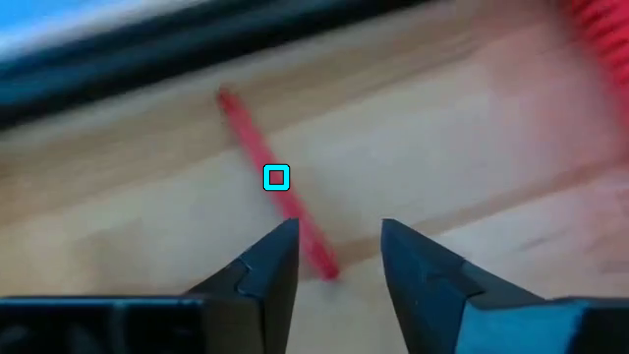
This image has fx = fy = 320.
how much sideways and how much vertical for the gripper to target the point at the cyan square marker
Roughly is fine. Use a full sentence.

The gripper is lined up with the point at the cyan square marker once it moves 3 cm to the left and 1 cm up.

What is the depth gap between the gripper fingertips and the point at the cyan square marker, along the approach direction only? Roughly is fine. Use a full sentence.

The forward offset of the point at the cyan square marker from the gripper's fingertips along the gripper's pointing direction is 3 cm.

